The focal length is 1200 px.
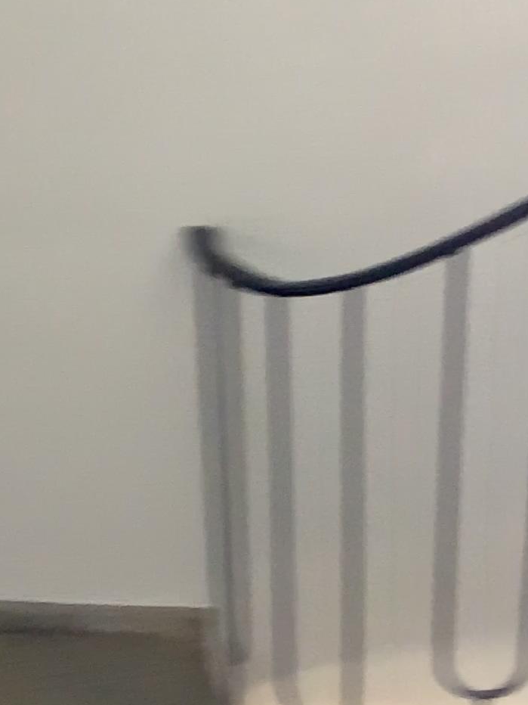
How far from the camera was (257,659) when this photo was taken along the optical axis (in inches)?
100.0

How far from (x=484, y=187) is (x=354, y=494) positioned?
2.14 ft

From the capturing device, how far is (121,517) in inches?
95.4

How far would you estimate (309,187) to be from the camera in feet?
6.95

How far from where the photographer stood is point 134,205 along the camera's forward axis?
7.07 feet

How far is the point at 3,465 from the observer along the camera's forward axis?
239cm

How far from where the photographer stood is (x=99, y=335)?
89.2 inches

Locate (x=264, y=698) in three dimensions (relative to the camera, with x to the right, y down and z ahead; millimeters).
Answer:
(0, 732, 2573)

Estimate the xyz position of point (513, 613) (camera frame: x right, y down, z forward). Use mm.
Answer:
(493, 516, 2411)

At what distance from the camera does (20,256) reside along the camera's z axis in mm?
2210

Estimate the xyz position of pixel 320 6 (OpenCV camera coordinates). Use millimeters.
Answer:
(94, -574, 1987)

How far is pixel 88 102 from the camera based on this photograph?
2.08 metres

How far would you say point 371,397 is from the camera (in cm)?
228

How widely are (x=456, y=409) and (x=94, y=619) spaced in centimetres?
89
